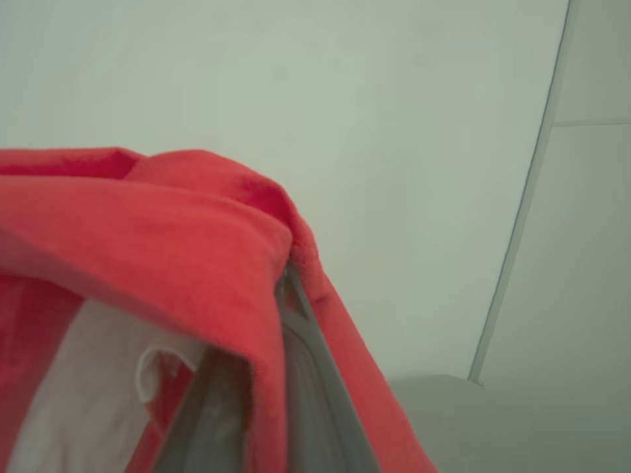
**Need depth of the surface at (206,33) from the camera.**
about 42.4 cm

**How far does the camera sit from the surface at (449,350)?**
about 85.0 cm

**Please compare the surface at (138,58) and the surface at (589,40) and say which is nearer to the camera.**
the surface at (138,58)

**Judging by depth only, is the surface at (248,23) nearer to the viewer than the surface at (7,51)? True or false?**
false

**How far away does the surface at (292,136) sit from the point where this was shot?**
about 51.7 cm

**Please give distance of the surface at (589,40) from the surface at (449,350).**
about 75.2 cm

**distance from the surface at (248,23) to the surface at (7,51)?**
about 28.8 cm

